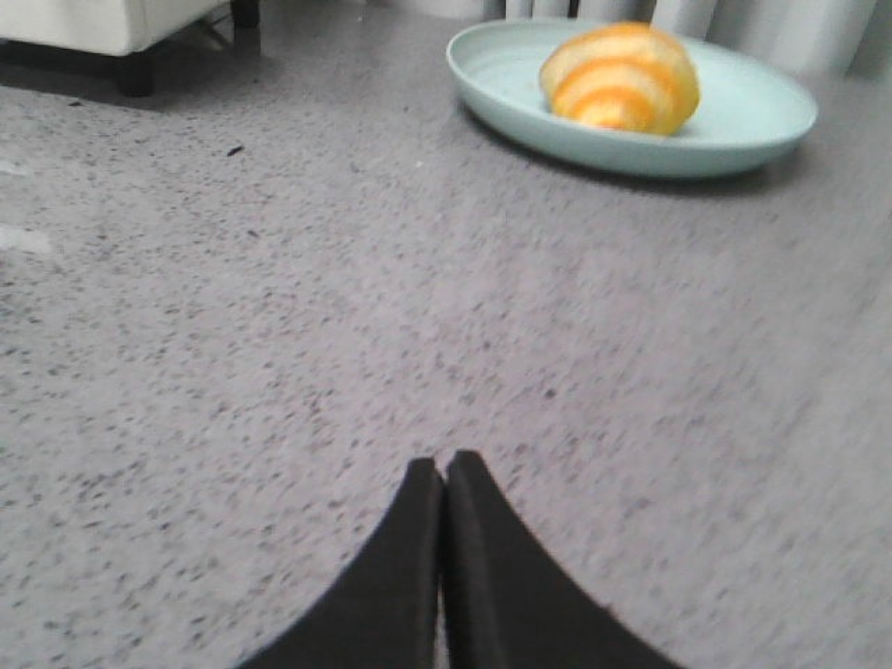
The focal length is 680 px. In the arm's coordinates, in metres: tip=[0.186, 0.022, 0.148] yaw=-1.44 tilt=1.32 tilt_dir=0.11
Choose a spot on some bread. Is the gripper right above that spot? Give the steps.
Bread: pixel (623, 75)
Spot straight below the gripper: (442, 643)
Error right in the picture: about 0.091 m
Error up in the picture: about 0.266 m
Picture right, in the arm's axes = (cos(yaw), sin(yaw)) = (cos(-1.44), sin(-1.44)) = (0.130, -0.991)
Picture up, in the arm's axes = (-sin(yaw), cos(yaw)) = (0.991, 0.130)
Move = error right * picture right + error up * picture up = 0.091 * (0.130, -0.991) + 0.266 * (0.991, 0.130) = (0.275, -0.056) m
Goal = tip + move = (0.186, 0.022) + (0.275, -0.056) = (0.461, -0.034) m
Distance to move = sqrt(0.275^2 + (-0.056)^2) = 0.281 m
Lined up (within 0.02 m)? 0.281 >= 0.02, so no
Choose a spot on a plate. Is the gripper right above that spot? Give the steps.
Plate: pixel (754, 112)
Spot straight below the gripper: (442, 643)
Error right in the picture: about 0.188 m
Error up in the picture: about 0.321 m
Picture right, in the arm's axes = (cos(yaw), sin(yaw)) = (cos(-1.44), sin(-1.44)) = (0.130, -0.991)
Picture up, in the arm's axes = (-sin(yaw), cos(yaw)) = (0.991, 0.130)
Move = error right * picture right + error up * picture up = 0.188 * (0.130, -0.991) + 0.321 * (0.991, 0.130) = (0.343, -0.145) m
Goal = tip + move = (0.186, 0.022) + (0.343, -0.145) = (0.529, -0.123) m
Distance to move = sqrt(0.343^2 + (-0.145)^2) = 0.372 m
Lined up (within 0.02 m)? 0.372 >= 0.02, so no
